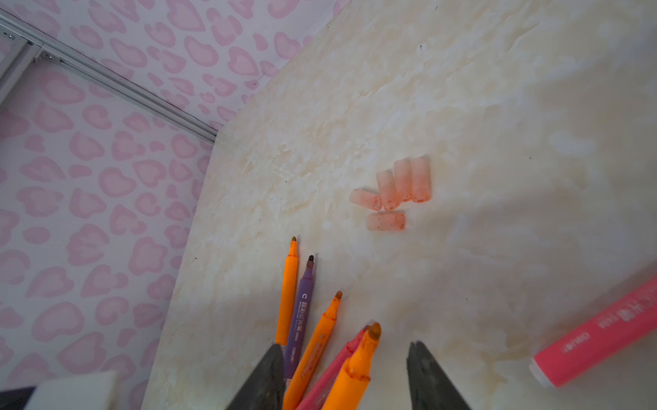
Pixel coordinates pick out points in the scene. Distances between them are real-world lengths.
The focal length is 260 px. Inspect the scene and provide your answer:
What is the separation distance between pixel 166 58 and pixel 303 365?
2.338 ft

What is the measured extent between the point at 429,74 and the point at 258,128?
402mm

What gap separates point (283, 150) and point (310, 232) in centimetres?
18.4

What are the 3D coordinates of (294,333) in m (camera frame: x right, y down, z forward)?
(-0.035, 0.127, 0.276)

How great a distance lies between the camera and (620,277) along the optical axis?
0.129 meters

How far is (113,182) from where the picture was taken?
0.677 meters

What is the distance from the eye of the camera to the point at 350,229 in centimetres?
28.3

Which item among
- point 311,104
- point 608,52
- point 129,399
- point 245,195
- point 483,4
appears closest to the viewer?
point 608,52

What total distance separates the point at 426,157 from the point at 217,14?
542 millimetres

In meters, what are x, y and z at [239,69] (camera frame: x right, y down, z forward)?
(-0.212, -0.307, 0.655)

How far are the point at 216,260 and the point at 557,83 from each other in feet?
1.750

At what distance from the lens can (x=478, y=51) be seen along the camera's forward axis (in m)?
0.238

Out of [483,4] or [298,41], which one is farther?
[298,41]

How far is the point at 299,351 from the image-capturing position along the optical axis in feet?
0.900

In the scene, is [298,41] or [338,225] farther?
[298,41]

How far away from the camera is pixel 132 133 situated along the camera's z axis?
0.728 m

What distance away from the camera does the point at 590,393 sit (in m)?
0.124

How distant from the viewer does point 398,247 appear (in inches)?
9.17

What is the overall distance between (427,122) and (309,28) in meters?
0.416

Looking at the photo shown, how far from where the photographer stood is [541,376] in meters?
0.131

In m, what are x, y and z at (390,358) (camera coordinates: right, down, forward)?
(0.051, 0.115, 0.205)

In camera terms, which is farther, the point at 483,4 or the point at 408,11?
the point at 408,11

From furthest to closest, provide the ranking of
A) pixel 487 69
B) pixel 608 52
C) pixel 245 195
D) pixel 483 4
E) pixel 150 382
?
pixel 150 382
pixel 245 195
pixel 483 4
pixel 487 69
pixel 608 52
